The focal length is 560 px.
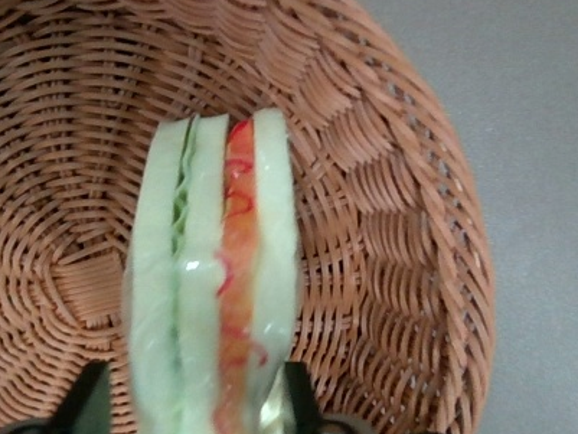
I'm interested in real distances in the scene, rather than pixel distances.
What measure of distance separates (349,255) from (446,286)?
0.153ft

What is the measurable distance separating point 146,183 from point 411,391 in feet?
0.391

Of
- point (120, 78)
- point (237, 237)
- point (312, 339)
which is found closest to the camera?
point (237, 237)

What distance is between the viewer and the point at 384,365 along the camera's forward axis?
0.715ft

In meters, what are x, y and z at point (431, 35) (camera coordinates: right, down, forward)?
(0.056, -0.071, 0.216)

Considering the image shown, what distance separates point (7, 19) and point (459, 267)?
18.4cm

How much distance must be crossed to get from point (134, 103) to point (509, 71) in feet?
0.481

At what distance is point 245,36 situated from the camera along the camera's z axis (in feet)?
0.618

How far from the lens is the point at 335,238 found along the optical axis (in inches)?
8.69

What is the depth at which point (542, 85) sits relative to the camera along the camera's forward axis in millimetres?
220

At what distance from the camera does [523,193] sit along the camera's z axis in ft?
0.757

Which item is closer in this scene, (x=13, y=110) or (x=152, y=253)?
(x=152, y=253)

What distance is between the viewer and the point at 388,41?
165 millimetres

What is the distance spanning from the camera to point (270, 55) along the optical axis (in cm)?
18.9

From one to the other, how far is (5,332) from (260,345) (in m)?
0.132

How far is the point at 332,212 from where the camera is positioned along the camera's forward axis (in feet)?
0.714

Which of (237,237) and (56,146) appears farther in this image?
(56,146)

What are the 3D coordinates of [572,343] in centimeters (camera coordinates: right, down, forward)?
(12.1, 5.4, 24.7)

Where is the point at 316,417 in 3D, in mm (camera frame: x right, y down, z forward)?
(6, 45, 129)

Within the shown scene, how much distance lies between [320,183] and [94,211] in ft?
0.296

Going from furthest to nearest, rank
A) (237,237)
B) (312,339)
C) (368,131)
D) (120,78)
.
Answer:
(312,339), (120,78), (368,131), (237,237)

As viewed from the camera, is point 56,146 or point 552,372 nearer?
point 56,146

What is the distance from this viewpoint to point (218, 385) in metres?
0.163
